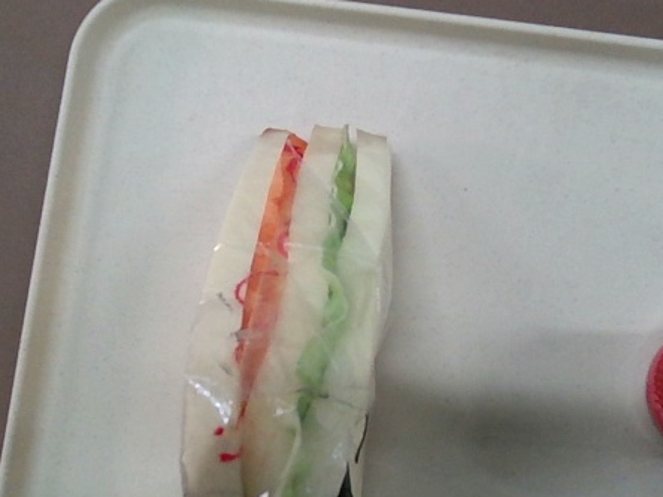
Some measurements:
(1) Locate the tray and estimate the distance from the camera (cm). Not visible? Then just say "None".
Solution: (x=550, y=194), 20.6 centimetres
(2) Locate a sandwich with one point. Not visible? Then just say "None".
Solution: (x=288, y=329)
